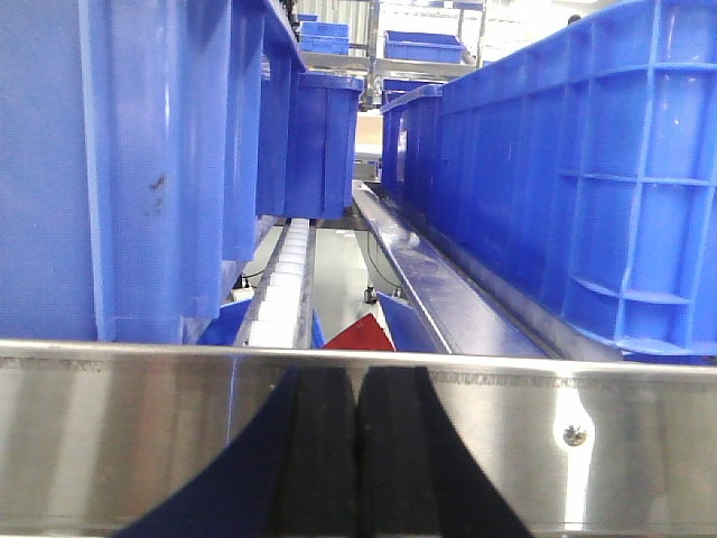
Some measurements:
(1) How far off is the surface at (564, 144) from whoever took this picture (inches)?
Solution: around 12.4 inches
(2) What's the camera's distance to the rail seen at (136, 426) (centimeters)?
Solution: around 19.7 centimeters
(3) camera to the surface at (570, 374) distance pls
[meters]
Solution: around 0.186 meters
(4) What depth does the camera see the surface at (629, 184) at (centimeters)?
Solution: around 26.0 centimeters
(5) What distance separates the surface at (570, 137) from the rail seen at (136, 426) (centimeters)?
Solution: around 25.7 centimeters
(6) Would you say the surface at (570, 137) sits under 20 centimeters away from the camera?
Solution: no
